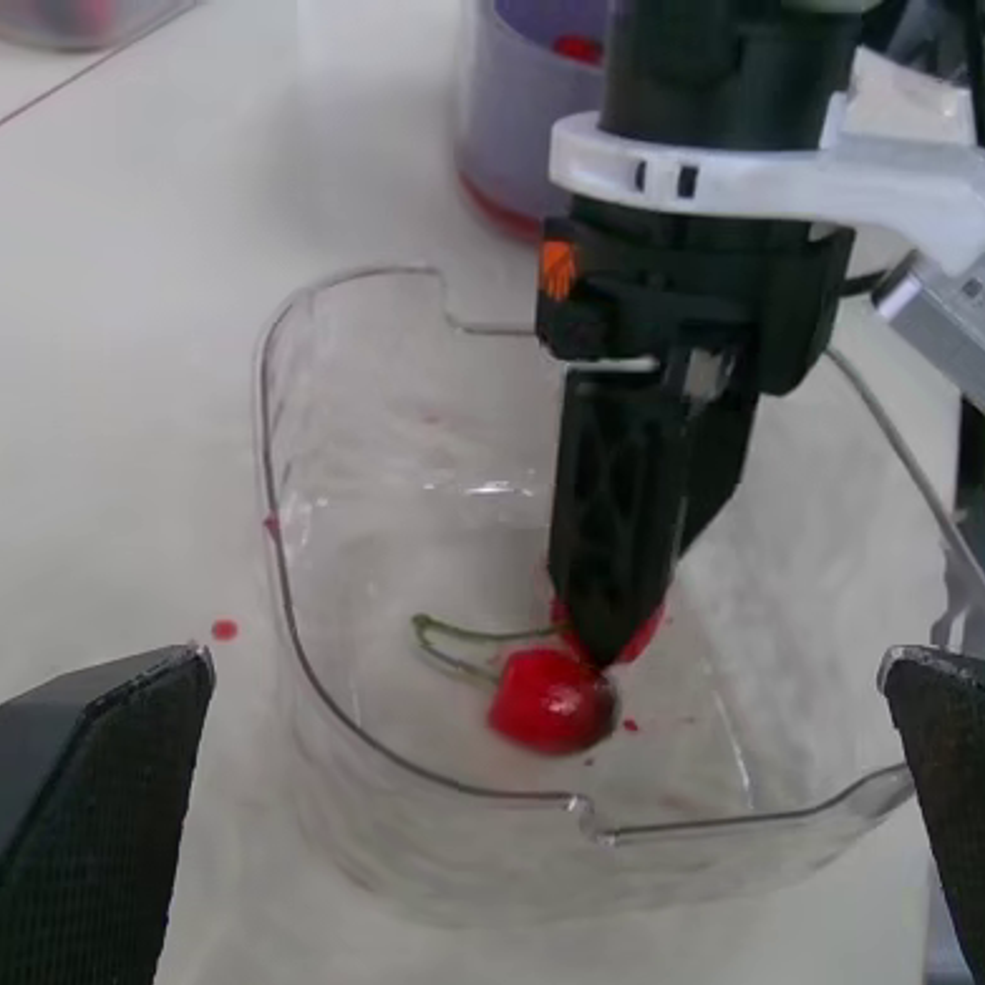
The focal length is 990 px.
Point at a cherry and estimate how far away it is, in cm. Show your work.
Position in the image: (555, 706)
Edge pixels: (500, 680), (611, 727)
Size in pixels = √((611 − 500)² + (727 − 680)²) = 121 px
Actual size ≈ 3.1 cm
Depth = focal length × actual size / size in pixels = 990 × 3.1 / 121 = 25.4 cm
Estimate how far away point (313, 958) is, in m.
0.21
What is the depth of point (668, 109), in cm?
17.6
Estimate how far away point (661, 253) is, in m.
0.19
